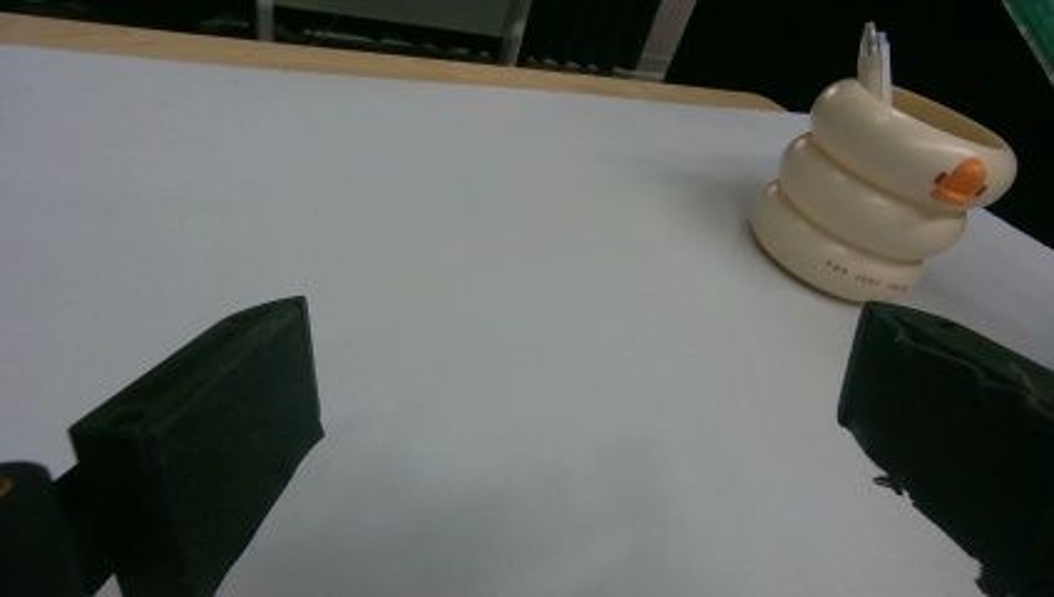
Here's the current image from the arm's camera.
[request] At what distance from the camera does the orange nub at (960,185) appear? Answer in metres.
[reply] 0.249 m
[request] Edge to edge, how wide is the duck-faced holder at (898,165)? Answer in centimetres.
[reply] 9.4 cm
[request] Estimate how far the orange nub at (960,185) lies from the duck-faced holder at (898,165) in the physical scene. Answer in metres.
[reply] 0.027 m
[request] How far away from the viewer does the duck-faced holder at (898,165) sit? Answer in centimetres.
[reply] 25.8 cm
